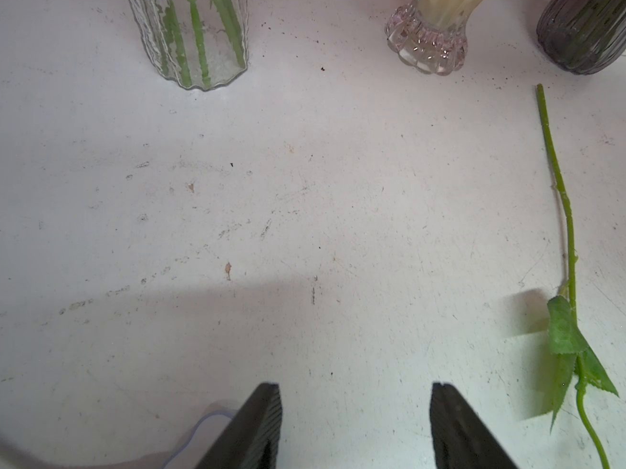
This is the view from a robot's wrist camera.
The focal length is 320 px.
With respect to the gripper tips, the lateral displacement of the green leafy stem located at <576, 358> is 5.8 in to the right.
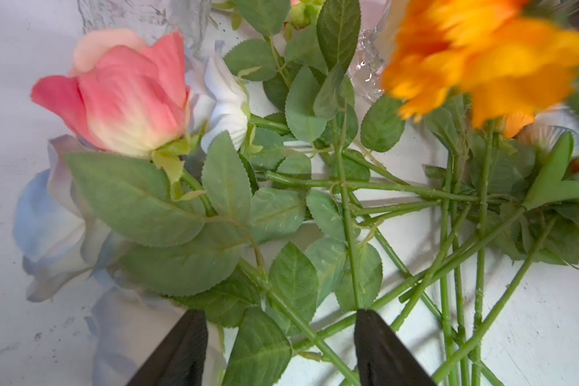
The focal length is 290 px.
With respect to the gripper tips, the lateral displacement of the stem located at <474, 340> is 5.8 in to the right.
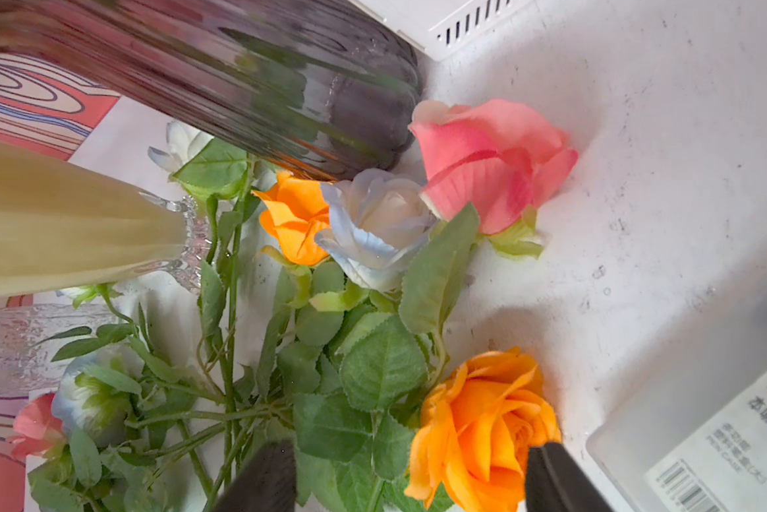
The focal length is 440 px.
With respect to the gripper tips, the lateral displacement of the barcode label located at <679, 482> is 3.5 in to the right.
